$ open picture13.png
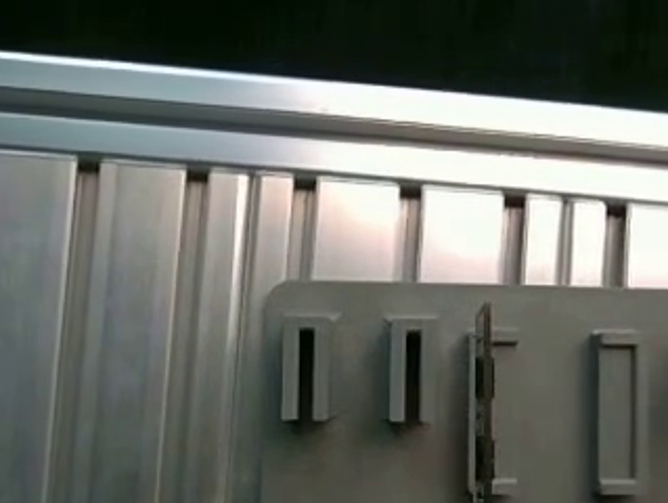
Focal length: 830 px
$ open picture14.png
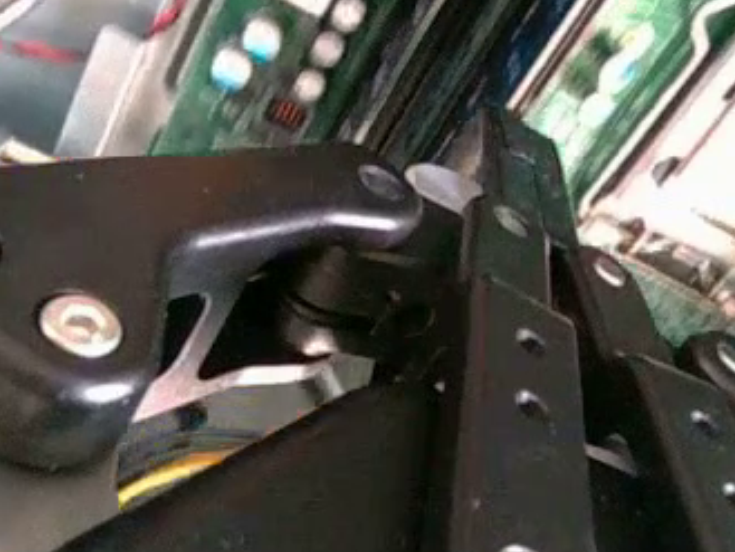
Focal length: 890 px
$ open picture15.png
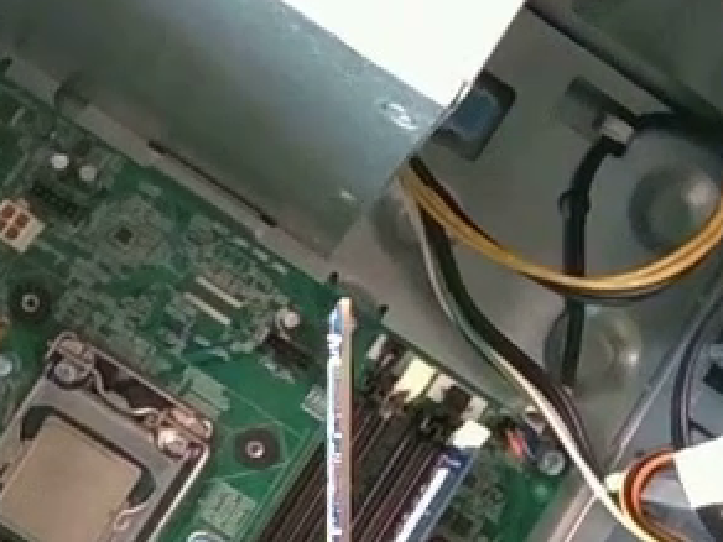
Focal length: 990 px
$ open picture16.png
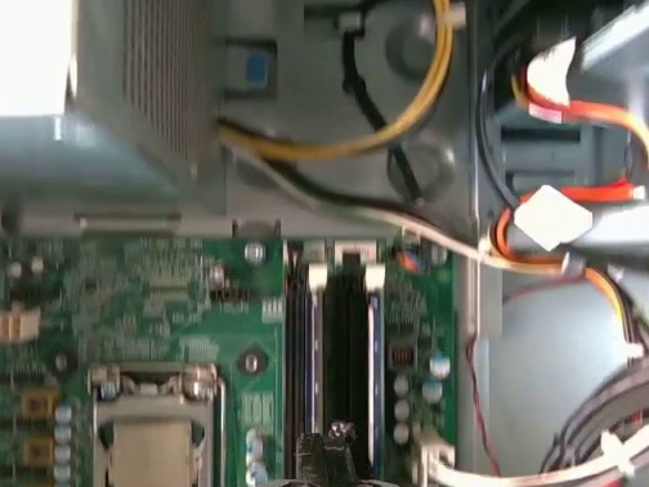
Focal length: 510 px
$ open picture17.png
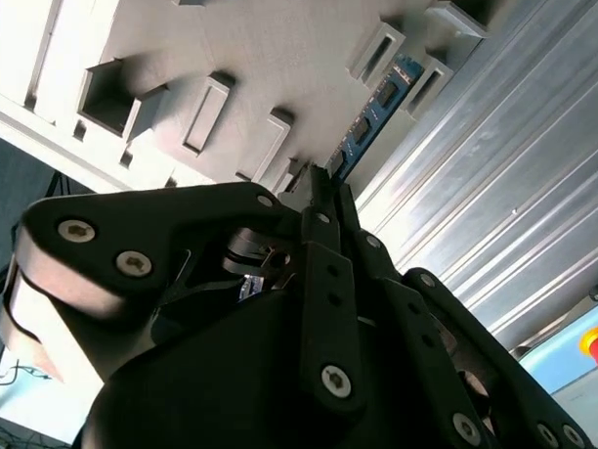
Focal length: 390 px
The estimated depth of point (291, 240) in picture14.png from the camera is 4.2 in.
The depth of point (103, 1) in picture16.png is 2.7 in.
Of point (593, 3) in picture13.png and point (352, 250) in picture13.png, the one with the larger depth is point (593, 3) in picture13.png.
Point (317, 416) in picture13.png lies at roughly 11.0 in from the camera.
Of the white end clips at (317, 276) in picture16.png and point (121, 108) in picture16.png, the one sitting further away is the white end clips at (317, 276) in picture16.png.
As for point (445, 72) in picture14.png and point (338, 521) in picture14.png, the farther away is point (445, 72) in picture14.png.
